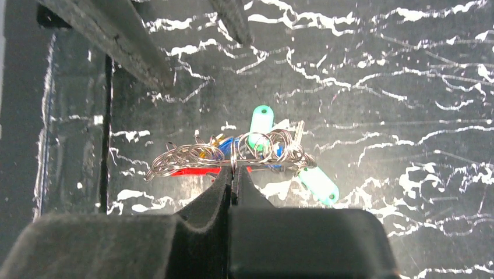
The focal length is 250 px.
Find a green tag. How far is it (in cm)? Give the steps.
Position in the image: (313, 176)
Endpoints: (312, 192), (328, 176)
Size in pixels = √((328 - 312)² + (192 - 176)²) = 23 px
Physical size ≈ 2.3 cm
Distance = focal length · physical size / size in pixels = 250 · 2.3 / 23 = 25.0 cm
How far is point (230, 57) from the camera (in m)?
0.28
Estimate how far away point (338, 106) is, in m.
0.27
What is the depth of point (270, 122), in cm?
27.1
